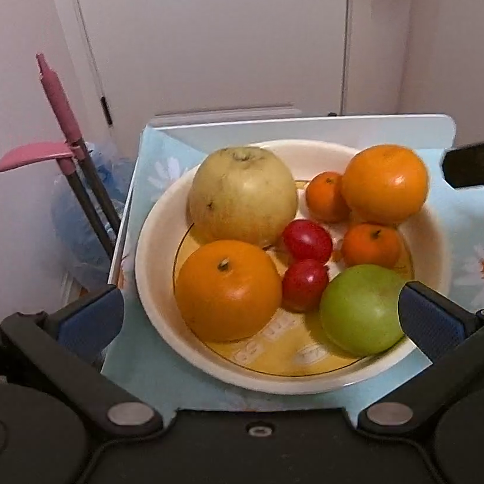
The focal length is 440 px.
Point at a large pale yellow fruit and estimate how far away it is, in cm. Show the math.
Pixel: (242, 196)
Edge pixels: (191, 187), (298, 202)
Span in pixels = √((298 - 191)² + (202 - 187)²) = 108 px
Real span ≈ 7.1 cm
Depth = focal length × real span / span in pixels = 440 × 7.1 / 108 = 28.9 cm
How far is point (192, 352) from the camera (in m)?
0.223
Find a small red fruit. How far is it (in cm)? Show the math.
Pixel: (307, 278)
Edge pixels: (305, 259), (305, 311)
Span in pixels = 311 - 259 = 52 px
Real span ≈ 3.2 cm
Depth = focal length × real span / span in pixels = 440 × 3.2 / 52 = 27.1 cm
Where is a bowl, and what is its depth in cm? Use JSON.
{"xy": [290, 357], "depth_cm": 24.8}
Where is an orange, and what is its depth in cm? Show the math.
Pixel: (229, 286)
Edge pixels: (179, 310), (276, 270)
Span in pixels = √((276 - 179)² + (310 - 270)²) = 105 px
Real span ≈ 6.0 cm
Depth = focal length × real span / span in pixels = 440 × 6.0 / 105 = 25.1 cm
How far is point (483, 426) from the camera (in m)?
0.054
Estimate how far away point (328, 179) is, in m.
0.312
